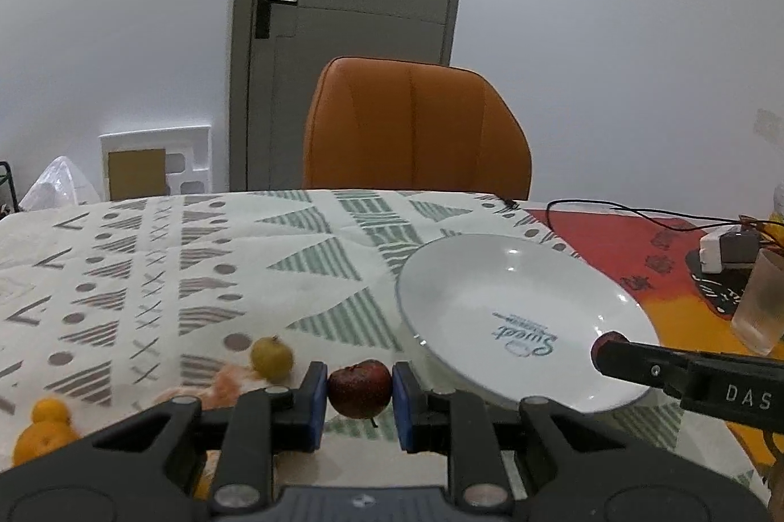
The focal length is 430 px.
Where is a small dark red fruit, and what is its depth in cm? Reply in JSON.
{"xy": [359, 387], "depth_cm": 12.8}
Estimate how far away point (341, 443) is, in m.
0.210
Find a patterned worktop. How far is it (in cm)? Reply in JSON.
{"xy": [139, 279], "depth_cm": 30.9}
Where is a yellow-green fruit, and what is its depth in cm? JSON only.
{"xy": [271, 357], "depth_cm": 23.6}
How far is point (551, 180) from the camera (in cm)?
110.8
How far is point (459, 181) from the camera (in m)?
0.803
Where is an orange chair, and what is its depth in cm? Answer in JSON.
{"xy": [415, 131], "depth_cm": 76.4}
